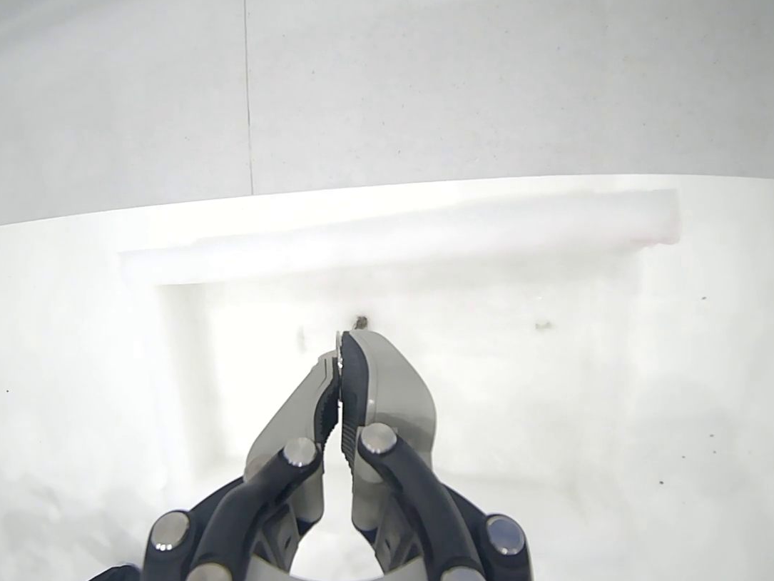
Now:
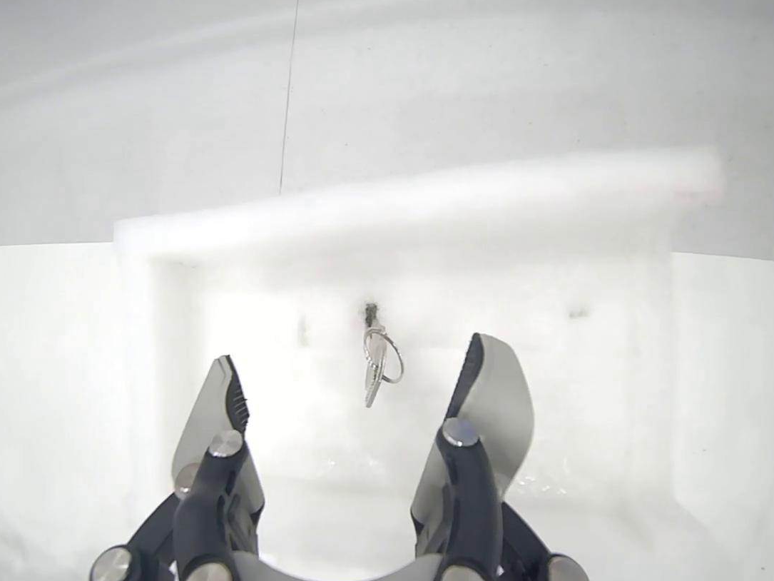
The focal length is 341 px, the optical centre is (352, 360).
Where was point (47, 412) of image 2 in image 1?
[54, 380]
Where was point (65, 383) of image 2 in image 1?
[65, 352]
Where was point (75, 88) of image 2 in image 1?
[21, 45]
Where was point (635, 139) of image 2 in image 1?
[617, 48]
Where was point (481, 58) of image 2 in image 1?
out of view
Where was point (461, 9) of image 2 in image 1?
out of view
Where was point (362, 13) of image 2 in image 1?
out of view
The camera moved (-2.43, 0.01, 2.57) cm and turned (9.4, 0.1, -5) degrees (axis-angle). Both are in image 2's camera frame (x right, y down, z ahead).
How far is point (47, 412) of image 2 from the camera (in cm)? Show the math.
Match in image 1: (54, 380)
Lens distortion: too large to triangulate
Estimated depth ≈ 25.0 cm
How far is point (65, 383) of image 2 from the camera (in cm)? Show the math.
Match in image 1: (65, 352)
Lens distortion: too large to triangulate
Estimated depth ≈ 24.4 cm
